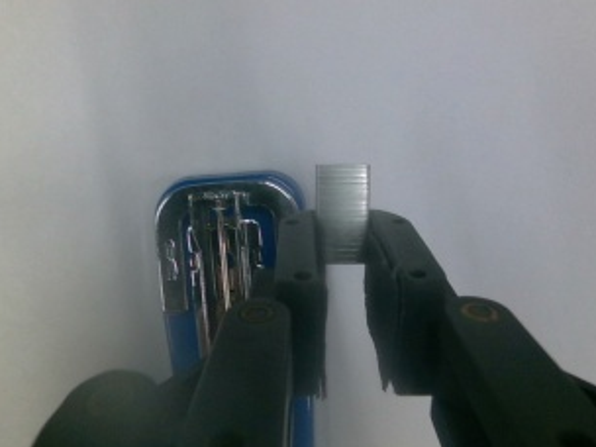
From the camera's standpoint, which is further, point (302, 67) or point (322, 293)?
point (302, 67)

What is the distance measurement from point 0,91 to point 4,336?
0.320 ft

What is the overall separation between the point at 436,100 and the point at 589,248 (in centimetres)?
9.0

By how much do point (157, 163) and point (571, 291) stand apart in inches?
7.07

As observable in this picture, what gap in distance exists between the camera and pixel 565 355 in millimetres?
179

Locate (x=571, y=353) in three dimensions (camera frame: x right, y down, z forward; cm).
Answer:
(11.6, 5.5, 17.9)

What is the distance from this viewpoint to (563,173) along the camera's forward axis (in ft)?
0.578

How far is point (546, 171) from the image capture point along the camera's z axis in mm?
176

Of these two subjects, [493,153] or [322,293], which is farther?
[493,153]

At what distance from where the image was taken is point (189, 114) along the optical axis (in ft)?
0.561

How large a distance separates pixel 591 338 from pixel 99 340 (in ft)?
0.671

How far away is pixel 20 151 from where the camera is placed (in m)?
0.169

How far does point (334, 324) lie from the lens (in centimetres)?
17.6

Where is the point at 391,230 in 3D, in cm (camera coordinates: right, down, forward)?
(2.1, 0.2, 9.6)

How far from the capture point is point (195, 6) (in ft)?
0.557

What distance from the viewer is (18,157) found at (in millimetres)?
169

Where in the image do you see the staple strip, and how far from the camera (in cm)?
(342,210), 10.8 cm
